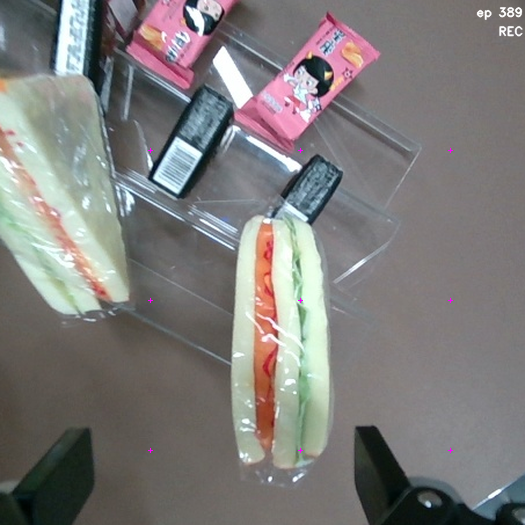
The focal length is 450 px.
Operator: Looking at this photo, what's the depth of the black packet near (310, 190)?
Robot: about 30.5 cm
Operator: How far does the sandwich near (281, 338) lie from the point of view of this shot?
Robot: about 23.4 cm
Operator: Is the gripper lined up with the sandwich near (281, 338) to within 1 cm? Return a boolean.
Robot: false
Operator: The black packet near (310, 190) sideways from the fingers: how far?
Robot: right 4.7 cm
